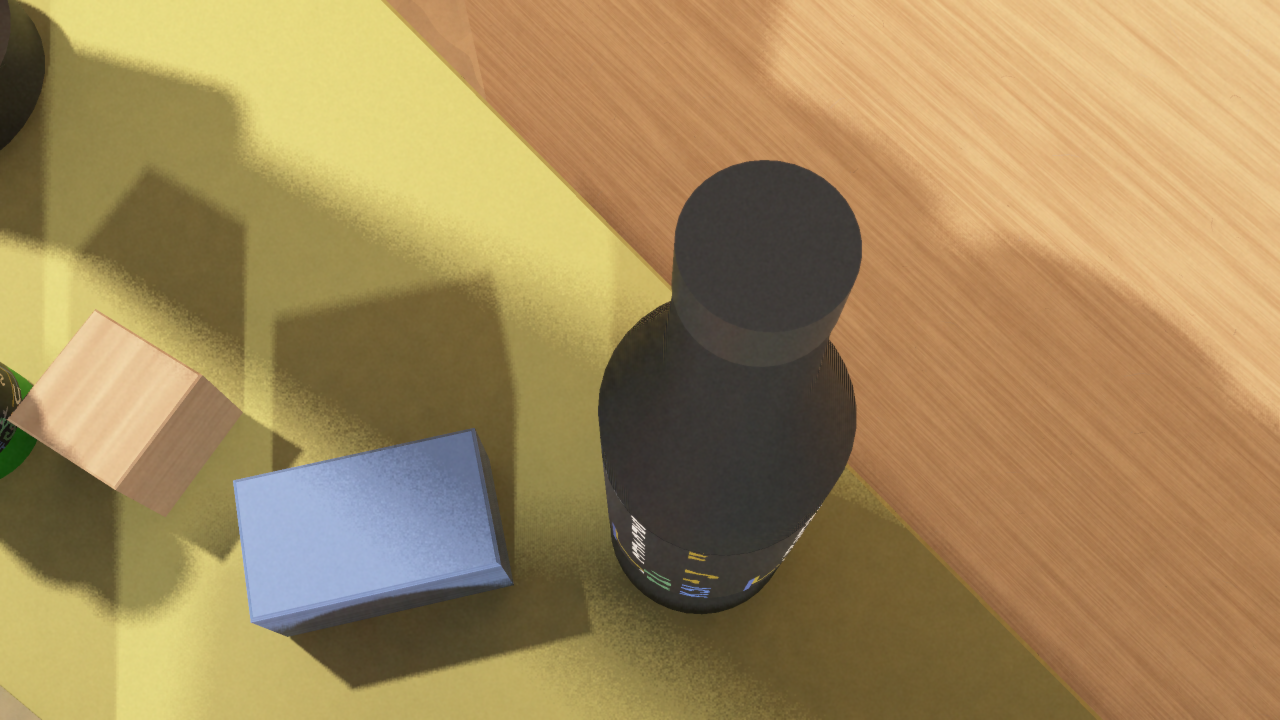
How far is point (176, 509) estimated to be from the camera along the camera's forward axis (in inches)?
16.32

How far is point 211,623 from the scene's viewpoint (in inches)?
15.84

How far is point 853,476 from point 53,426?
0.851ft

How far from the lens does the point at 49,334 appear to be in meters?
0.43

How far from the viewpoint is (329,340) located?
43.4 centimetres

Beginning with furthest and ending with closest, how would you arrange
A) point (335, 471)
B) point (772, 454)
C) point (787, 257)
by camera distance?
1. point (335, 471)
2. point (772, 454)
3. point (787, 257)

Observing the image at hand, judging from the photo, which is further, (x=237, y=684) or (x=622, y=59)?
(x=622, y=59)

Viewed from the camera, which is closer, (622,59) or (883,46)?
(883,46)

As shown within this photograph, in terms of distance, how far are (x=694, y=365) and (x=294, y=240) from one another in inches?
10.58

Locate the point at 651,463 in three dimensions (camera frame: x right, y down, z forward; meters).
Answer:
(0.002, 0.022, 0.263)

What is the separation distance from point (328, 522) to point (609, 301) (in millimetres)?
129

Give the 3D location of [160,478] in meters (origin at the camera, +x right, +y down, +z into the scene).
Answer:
(-0.155, 0.038, 0.395)

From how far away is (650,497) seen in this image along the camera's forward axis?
0.27 meters

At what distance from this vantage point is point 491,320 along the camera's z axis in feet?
1.43

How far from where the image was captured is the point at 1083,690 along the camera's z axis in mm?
840

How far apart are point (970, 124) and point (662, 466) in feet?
0.93

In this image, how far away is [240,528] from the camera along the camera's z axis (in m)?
0.37

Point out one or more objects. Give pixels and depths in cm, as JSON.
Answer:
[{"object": "block", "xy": [371, 534], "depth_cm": 36.9}]
